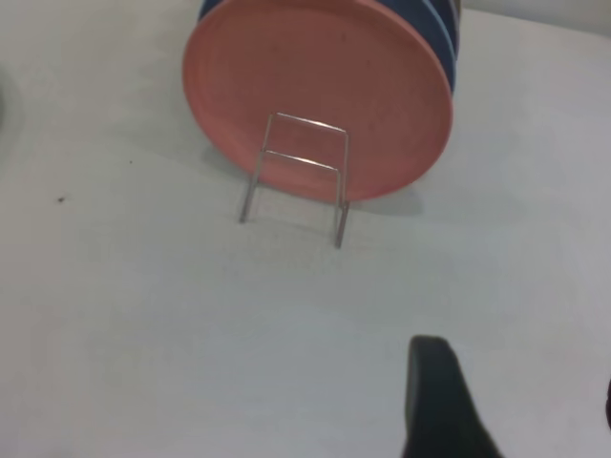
| the point at [475, 393] depth (from camera) | 44.3 centimetres |
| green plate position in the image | not in this picture |
